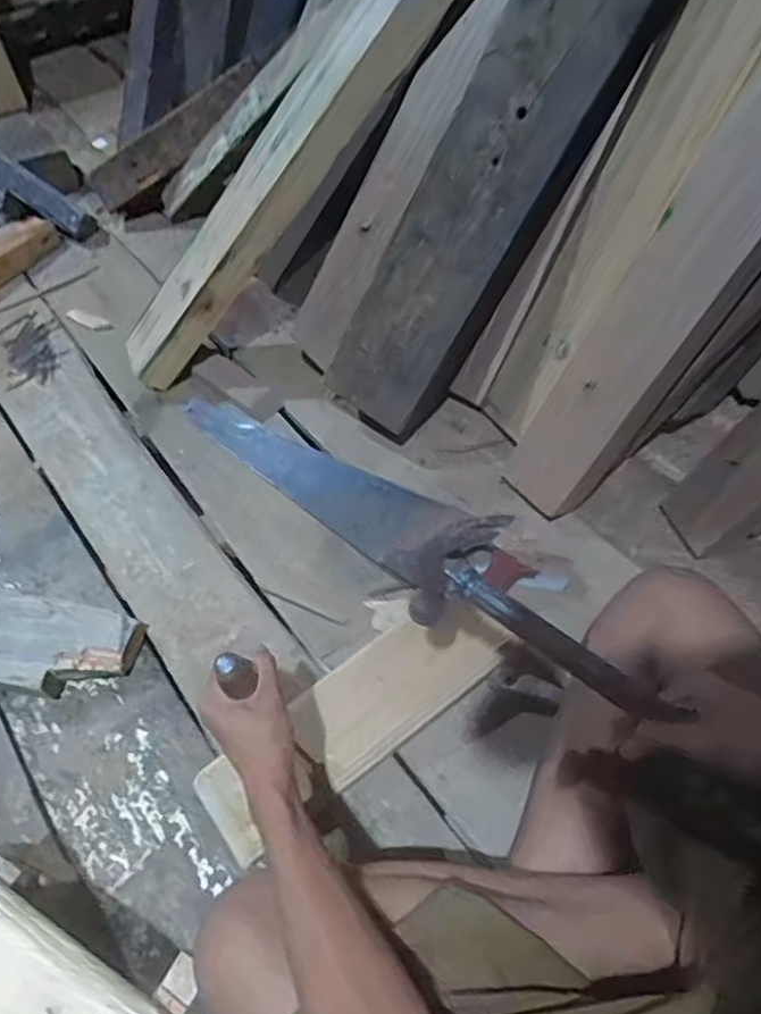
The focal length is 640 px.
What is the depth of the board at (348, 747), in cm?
67.8
